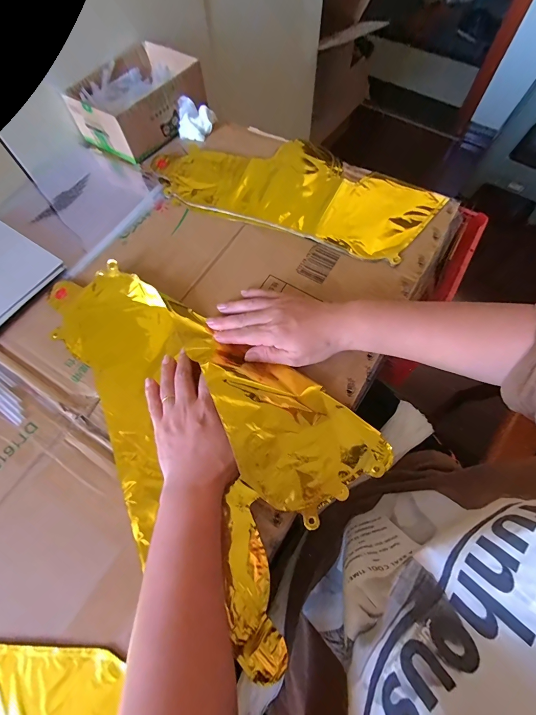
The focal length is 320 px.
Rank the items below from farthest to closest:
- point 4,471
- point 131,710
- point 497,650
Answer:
1. point 4,471
2. point 131,710
3. point 497,650

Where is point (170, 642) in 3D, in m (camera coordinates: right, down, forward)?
(-0.065, 0.189, 0.213)

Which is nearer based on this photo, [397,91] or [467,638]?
[467,638]

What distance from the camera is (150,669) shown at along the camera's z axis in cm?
20.6

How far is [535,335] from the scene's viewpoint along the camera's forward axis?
0.274m

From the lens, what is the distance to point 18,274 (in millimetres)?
422

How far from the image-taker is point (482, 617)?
190mm

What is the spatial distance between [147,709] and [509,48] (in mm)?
2592

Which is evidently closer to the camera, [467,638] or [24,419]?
[467,638]

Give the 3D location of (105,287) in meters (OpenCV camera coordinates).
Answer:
(-0.206, -0.089, 0.408)

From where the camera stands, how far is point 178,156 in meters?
0.514

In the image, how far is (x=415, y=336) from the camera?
0.321 metres

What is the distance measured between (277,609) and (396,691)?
255mm

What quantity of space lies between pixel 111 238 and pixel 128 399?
24.6 cm

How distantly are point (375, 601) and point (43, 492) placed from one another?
324 millimetres

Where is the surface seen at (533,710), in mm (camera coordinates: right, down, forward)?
(124, 165, 150)

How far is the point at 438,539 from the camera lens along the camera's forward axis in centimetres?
29.7

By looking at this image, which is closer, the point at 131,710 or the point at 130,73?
the point at 131,710

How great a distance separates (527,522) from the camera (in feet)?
0.662

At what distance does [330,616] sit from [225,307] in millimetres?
347

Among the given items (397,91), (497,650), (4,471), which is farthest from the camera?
(397,91)

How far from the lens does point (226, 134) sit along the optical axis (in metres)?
0.550

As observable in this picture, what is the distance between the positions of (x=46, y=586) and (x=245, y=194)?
20.23 inches
